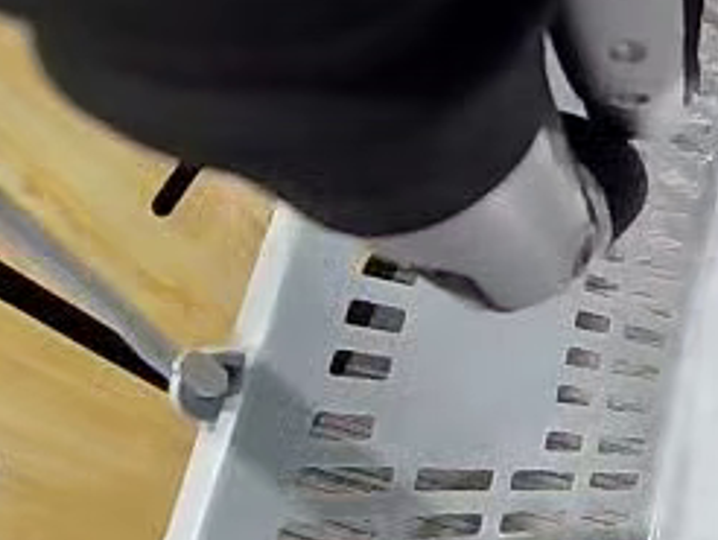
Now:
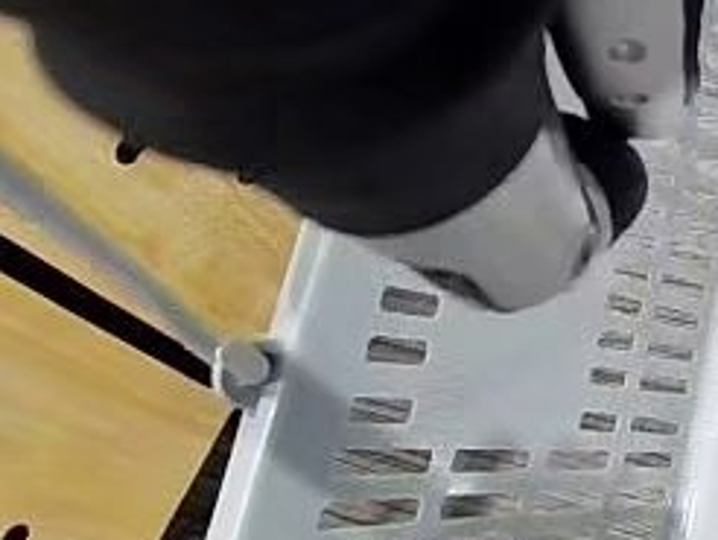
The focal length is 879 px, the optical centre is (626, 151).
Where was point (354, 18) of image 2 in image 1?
on the gripper
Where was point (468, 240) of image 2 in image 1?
on the gripper
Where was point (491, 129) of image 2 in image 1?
on the gripper
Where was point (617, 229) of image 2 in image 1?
on the gripper
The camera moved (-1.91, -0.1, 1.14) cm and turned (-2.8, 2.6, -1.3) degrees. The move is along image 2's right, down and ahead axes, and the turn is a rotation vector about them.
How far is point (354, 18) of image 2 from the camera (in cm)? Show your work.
Match in image 1: it moves with the camera, so can't triangulate
Depth: about 6.2 cm
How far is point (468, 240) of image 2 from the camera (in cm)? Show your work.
Match in image 1: it moves with the camera, so can't triangulate
Depth: about 9.2 cm
